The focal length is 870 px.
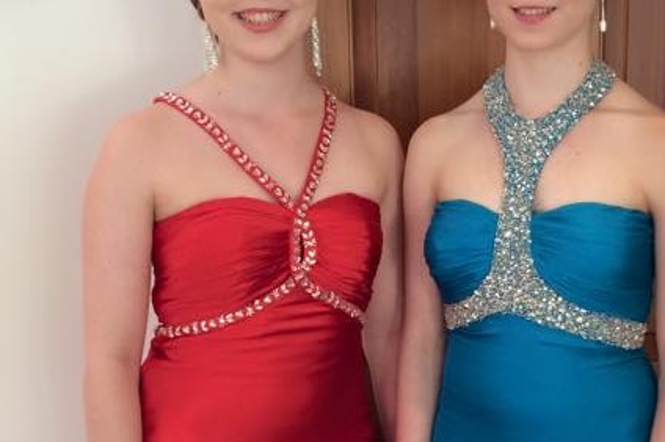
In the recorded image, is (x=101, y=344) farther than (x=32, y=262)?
No

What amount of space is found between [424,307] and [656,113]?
1.38 feet

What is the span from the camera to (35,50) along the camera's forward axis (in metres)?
1.44

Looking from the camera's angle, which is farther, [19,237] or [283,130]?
[19,237]

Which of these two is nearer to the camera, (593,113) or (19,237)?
(593,113)

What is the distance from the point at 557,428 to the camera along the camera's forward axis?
1124 mm

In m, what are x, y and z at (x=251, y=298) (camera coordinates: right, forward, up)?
(-0.11, 1.17, -0.10)

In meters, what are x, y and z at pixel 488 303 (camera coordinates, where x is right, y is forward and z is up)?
(0.21, 1.14, -0.11)

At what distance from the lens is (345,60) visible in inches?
59.2

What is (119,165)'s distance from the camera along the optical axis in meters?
1.16

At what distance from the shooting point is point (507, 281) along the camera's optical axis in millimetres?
1125

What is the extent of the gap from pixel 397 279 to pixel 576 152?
370 millimetres

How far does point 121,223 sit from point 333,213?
28 centimetres

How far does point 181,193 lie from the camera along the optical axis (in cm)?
117

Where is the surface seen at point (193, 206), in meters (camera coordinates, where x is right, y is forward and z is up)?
(-0.18, 1.17, 0.02)

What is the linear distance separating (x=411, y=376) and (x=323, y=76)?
56 centimetres

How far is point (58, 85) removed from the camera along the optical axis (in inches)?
57.2

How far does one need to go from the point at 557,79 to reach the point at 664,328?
14.1 inches

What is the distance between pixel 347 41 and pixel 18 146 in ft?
1.88

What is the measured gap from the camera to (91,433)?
120cm

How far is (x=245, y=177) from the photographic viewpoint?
3.90 feet
